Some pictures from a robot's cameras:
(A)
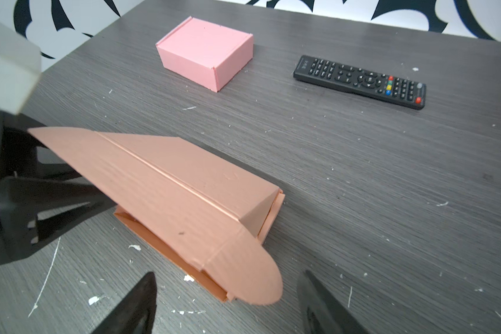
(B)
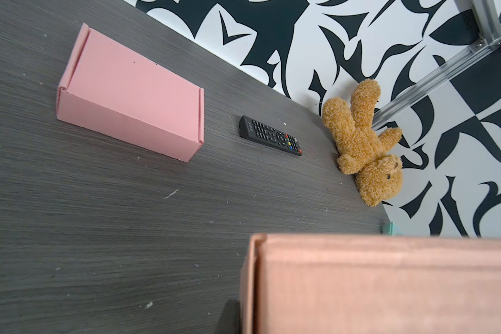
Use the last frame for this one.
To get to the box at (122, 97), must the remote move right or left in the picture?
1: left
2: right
1
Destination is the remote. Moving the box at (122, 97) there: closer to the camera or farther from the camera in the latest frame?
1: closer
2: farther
2
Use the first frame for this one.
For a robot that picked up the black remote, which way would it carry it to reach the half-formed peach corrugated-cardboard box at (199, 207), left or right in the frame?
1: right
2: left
2
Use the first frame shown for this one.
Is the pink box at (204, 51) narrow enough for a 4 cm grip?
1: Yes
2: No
2
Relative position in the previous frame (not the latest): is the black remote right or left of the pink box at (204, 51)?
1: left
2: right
2
